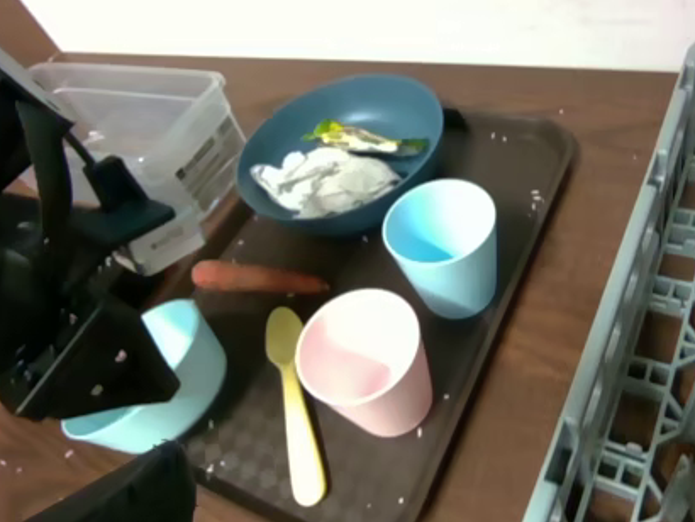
[request] Suppose the picture is rotated 270 degrees counterclockwise. Is the black tray located at 509,153 then in the top or bottom half?
[reply] Bottom.
[request] Pulling the black tray located at 509,153 to centre it in the picture: is the trailing edge its right or left side?
[reply] Right.
